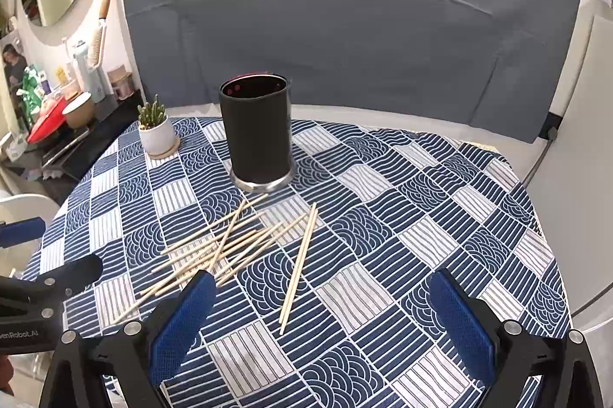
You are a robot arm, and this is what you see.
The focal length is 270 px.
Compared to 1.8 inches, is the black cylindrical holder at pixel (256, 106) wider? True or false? True.
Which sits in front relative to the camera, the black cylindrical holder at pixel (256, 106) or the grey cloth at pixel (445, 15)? The black cylindrical holder.
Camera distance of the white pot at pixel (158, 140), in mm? 458 millimetres.
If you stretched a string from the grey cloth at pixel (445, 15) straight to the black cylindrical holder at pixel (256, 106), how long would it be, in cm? 45.4 centimetres.
